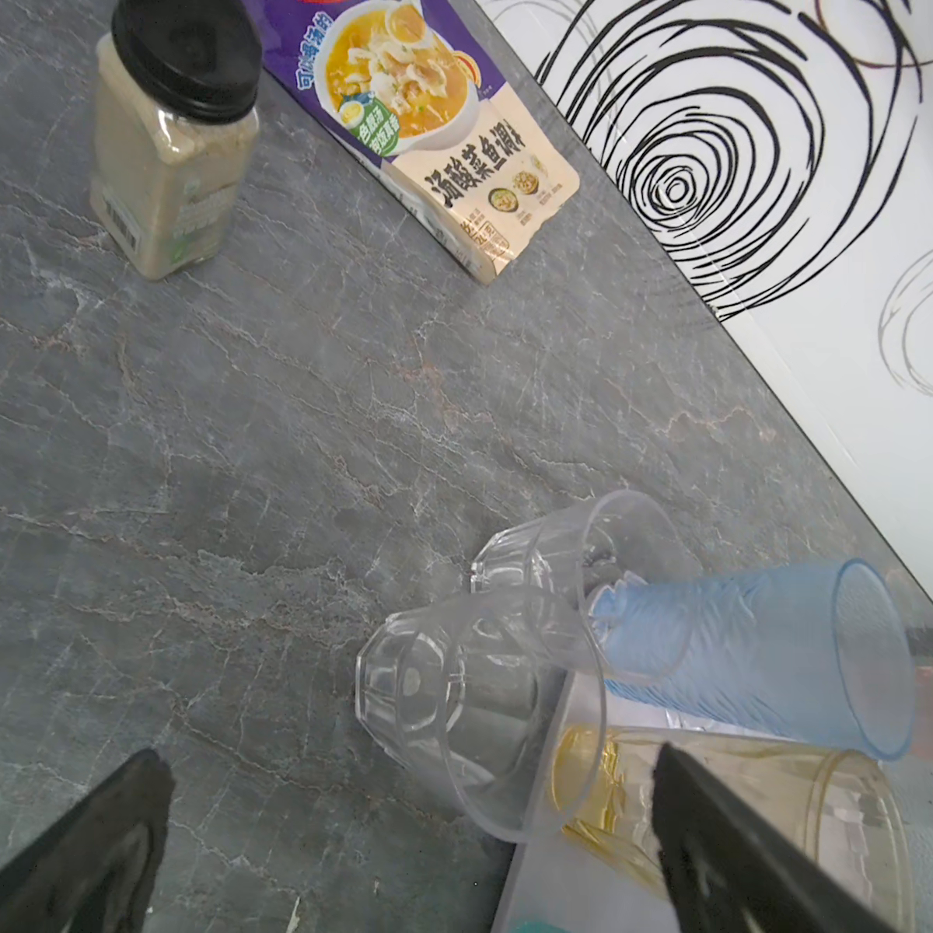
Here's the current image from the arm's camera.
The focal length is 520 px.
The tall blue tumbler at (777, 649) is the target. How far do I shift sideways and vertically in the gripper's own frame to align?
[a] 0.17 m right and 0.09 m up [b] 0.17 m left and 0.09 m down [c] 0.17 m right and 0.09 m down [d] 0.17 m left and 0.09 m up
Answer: [c]
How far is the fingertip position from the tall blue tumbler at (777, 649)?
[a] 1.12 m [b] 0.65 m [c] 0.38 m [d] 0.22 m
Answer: [d]
